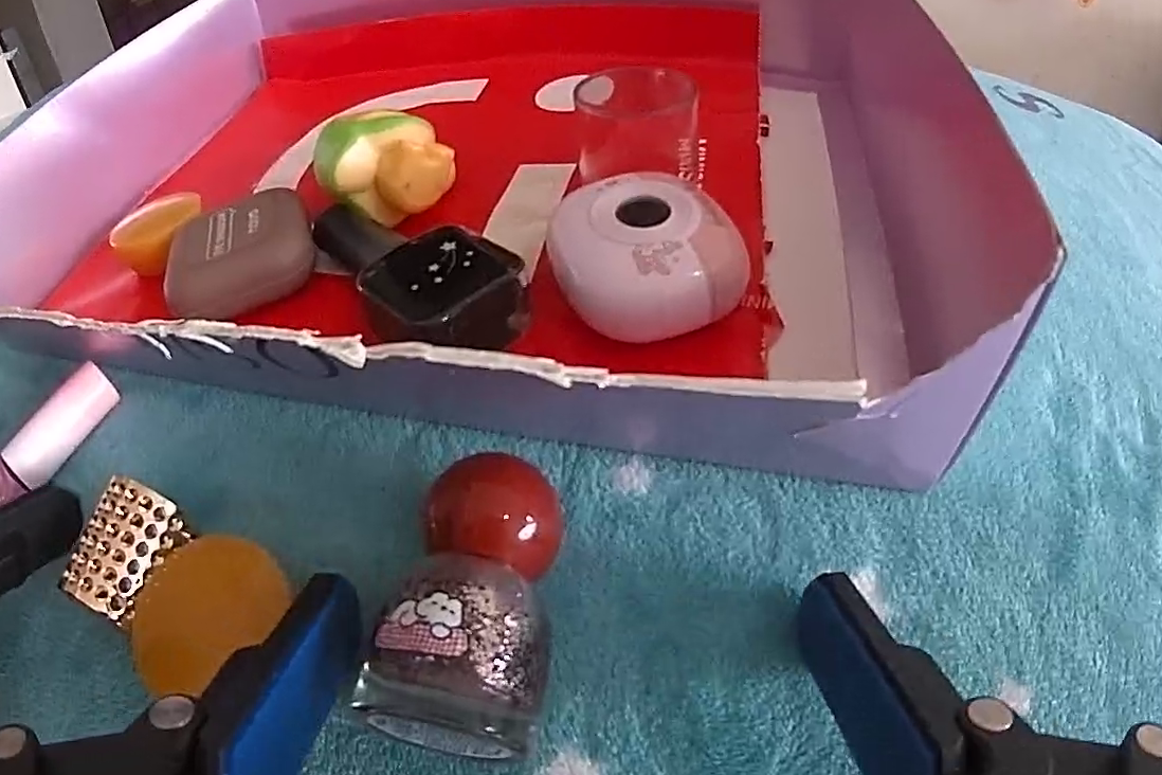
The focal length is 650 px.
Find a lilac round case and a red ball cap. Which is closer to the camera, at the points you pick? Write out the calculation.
Lilac round case: at (647, 257), depth ~ 14.4 cm
Red ball cap: at (494, 506), depth ~ 11.1 cm
Depths: 11.1 < 14.4
Closer to the camera: red ball cap
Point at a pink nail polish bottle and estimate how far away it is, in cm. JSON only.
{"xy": [53, 430], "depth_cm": 14.2}
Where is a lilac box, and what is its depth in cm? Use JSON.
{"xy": [911, 234], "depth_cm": 16.0}
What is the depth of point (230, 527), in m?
0.14
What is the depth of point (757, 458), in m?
0.13
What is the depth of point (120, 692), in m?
0.11
